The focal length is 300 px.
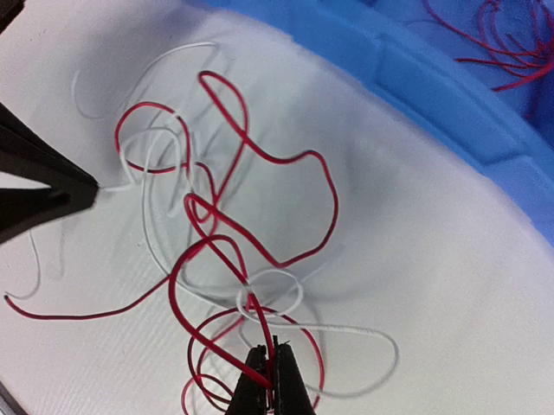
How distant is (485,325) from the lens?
0.127 m

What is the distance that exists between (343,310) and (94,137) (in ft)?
0.556

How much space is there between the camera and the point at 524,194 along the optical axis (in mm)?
100

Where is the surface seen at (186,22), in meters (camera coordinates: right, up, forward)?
(-0.054, 0.118, 0.158)

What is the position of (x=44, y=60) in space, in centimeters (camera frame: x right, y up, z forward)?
(-17.8, 11.7, 16.7)

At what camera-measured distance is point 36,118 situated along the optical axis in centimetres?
16.1

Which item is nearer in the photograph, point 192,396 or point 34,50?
point 192,396

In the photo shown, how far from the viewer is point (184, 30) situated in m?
0.158

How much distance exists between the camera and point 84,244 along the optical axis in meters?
0.148

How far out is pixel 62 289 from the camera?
146mm

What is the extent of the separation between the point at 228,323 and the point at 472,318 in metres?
0.130

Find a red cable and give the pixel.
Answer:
[286, 160]

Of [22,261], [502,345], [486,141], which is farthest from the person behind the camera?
[22,261]

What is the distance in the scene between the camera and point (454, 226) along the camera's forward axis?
135mm

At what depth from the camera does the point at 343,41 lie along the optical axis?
10.4 centimetres

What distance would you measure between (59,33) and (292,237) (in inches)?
9.44

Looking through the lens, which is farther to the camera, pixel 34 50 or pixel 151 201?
pixel 34 50

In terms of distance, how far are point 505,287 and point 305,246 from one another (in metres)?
0.121

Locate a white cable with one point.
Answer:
[346,328]
